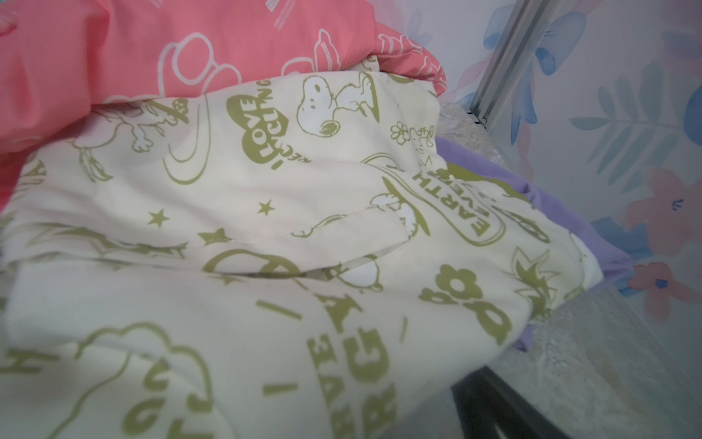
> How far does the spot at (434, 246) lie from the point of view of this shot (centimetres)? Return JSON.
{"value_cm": 10.3}
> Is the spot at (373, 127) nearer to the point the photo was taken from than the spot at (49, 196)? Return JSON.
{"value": false}
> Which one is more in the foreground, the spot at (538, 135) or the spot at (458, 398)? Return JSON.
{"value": "spot at (458, 398)"}
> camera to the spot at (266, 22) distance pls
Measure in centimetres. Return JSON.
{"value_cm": 15.3}
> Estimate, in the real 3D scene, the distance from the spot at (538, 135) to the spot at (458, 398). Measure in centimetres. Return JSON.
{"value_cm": 39.1}
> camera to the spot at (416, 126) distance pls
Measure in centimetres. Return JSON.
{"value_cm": 17.0}
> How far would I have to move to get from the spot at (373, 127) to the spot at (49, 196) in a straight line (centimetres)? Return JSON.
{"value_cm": 15.1}
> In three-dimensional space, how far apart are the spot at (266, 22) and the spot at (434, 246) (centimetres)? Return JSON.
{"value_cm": 15.9}
